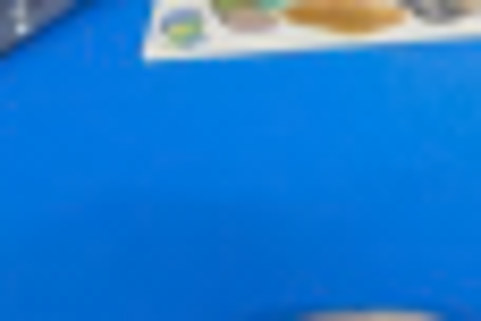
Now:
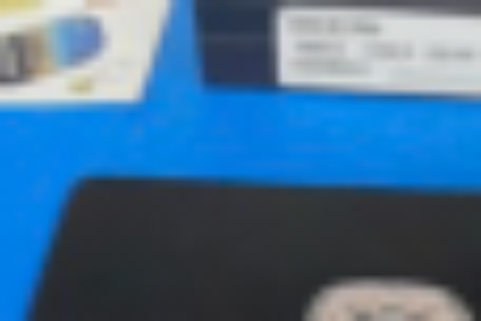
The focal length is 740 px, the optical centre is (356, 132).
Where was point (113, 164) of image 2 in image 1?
out of view
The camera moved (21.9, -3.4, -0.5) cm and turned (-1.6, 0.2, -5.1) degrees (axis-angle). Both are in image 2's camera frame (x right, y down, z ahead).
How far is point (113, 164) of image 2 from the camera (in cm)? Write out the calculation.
Same point in image 1: out of view, so can't triangulate
Depth ≈ 31.4 cm
